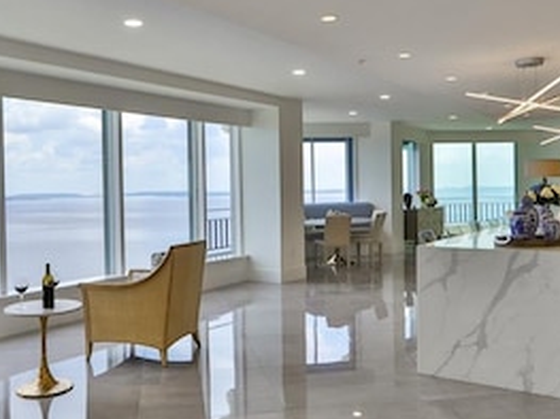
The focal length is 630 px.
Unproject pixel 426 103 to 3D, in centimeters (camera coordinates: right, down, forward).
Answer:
(214, -160, 945)

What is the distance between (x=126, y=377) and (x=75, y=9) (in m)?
2.72

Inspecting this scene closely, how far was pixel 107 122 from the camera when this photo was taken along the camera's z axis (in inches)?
287

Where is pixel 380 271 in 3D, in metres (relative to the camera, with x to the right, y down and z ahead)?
(1.54, 0.95, 10.18)

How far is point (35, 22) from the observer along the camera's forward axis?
456 centimetres

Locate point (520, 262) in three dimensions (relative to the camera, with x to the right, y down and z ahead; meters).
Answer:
(1.63, 0.35, 4.48)

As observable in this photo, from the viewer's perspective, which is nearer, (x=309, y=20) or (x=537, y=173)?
(x=309, y=20)

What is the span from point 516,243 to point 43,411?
11.4 feet

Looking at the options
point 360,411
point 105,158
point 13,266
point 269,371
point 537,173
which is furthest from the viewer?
point 537,173

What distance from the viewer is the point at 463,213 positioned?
1638 cm

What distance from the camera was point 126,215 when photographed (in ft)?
24.6

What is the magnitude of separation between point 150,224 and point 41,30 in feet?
11.7

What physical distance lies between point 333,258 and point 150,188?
4.21 m

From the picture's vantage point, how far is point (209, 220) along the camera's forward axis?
8.96 m

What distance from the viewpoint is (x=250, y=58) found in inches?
244

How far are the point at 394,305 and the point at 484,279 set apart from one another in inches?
114

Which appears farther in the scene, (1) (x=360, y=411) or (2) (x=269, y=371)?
(2) (x=269, y=371)

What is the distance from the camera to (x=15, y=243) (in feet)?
20.3

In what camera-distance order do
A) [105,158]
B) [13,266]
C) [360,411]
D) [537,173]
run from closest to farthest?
1. [360,411]
2. [13,266]
3. [105,158]
4. [537,173]

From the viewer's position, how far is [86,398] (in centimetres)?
424

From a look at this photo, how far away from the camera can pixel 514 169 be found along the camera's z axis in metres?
15.6

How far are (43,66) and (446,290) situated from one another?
3.93 meters

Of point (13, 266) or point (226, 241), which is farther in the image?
point (226, 241)
